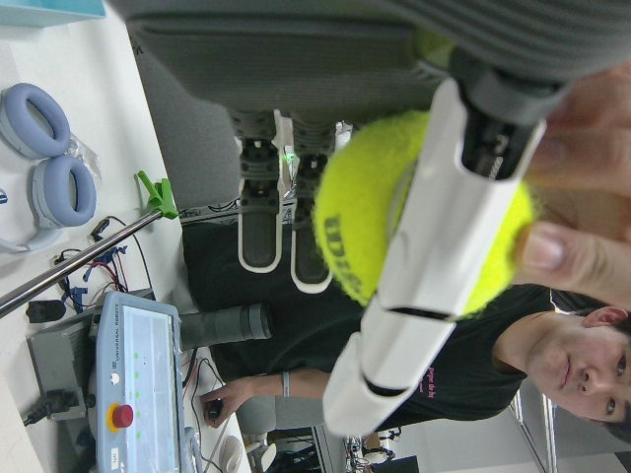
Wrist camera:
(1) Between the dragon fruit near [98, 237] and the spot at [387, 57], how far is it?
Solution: I'd need a view that shows the dragon fruit, and this one doesn't.
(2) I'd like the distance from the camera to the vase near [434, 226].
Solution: This image doesn't seem to have a vase in it.
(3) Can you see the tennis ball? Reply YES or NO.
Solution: YES.
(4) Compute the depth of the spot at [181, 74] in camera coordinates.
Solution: 0.089 m.
